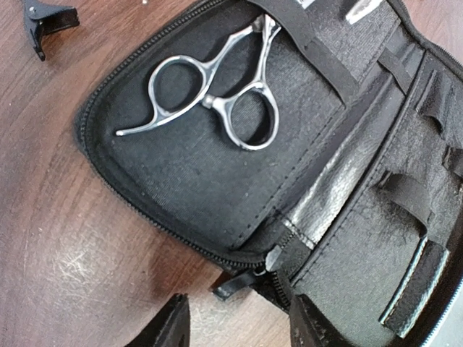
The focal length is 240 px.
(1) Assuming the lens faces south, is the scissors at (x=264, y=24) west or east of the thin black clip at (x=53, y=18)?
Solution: west
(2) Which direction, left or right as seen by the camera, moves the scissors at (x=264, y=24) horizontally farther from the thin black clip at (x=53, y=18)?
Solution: right
